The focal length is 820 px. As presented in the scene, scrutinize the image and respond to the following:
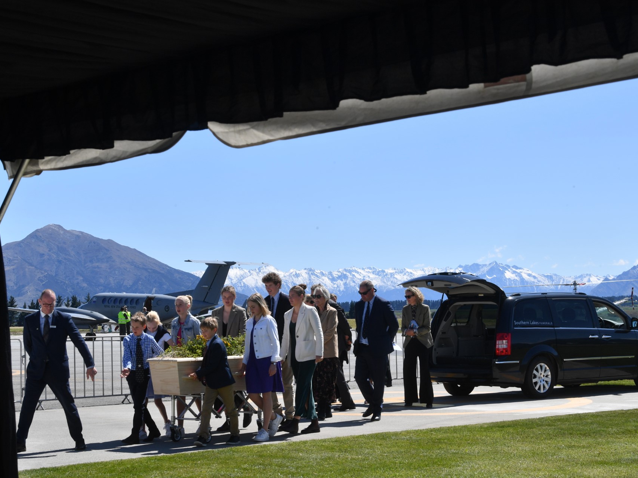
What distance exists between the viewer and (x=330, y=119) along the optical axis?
451 cm

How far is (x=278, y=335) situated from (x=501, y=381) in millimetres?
4954

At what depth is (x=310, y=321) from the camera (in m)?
10.5

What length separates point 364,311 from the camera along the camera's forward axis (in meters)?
12.2

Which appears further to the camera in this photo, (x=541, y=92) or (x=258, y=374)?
(x=258, y=374)

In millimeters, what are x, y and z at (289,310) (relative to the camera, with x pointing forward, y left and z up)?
(11188, 399, -974)

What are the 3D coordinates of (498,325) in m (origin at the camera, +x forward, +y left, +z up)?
(13.93, -3.06, -1.48)

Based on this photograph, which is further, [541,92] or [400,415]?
[400,415]

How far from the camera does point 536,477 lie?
24.6 ft

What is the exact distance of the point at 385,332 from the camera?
1190 centimetres

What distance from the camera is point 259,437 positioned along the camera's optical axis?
10118 millimetres

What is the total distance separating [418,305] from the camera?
44.3ft

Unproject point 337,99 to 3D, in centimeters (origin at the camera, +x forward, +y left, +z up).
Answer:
(411, -9, 70)

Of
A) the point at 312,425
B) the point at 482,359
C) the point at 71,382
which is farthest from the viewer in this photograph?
the point at 71,382

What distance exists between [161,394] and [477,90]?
7.47m

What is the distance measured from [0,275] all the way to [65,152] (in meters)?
0.91

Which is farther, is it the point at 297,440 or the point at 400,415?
the point at 400,415

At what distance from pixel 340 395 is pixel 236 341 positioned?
125 inches

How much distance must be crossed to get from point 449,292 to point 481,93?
11.1 m

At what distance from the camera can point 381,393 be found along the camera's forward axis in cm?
1178

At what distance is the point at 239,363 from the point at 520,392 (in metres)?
7.48

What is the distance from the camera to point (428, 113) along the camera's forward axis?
4081 millimetres

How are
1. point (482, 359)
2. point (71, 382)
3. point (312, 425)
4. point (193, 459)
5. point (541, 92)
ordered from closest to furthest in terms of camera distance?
point (541, 92)
point (193, 459)
point (312, 425)
point (482, 359)
point (71, 382)
